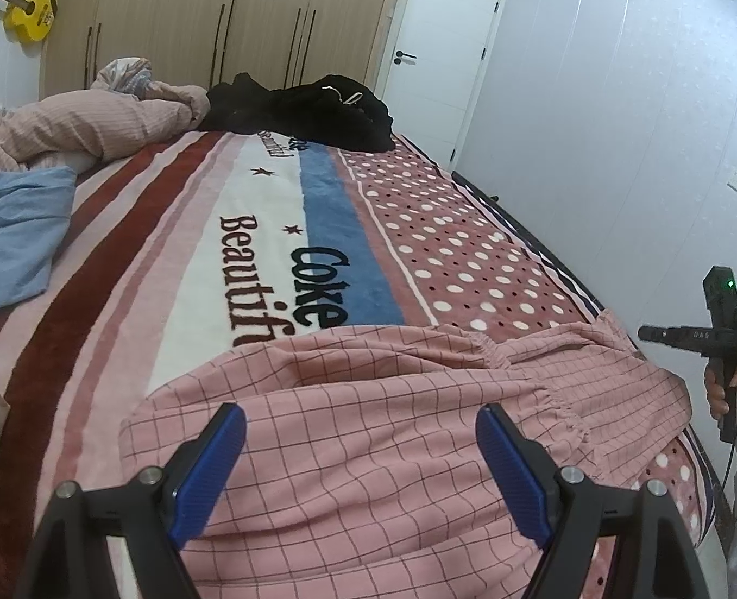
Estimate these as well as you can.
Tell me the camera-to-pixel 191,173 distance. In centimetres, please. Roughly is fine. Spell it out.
fifty-four centimetres
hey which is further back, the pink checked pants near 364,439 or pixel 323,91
pixel 323,91
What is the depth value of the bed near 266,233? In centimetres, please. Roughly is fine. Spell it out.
forty-one centimetres
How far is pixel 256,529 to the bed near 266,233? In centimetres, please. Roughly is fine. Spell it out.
thirty-five centimetres
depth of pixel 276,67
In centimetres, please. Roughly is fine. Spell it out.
one hundred forty-nine centimetres
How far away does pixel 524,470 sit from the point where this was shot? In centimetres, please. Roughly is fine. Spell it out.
seven centimetres
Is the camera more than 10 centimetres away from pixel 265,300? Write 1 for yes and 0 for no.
1
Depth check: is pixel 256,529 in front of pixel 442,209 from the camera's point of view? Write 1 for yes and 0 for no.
1
